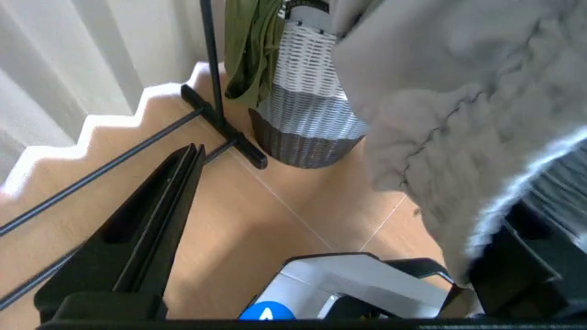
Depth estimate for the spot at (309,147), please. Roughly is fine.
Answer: 87 centimeters
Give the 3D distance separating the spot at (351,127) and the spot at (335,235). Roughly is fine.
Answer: 31 centimeters
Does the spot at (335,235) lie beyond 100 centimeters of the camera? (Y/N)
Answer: N
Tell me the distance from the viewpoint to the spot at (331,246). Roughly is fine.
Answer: 84 centimeters
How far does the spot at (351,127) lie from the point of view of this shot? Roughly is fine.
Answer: 81 centimeters
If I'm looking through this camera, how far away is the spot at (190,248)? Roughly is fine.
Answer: 77 centimeters
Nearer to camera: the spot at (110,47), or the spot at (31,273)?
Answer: the spot at (31,273)
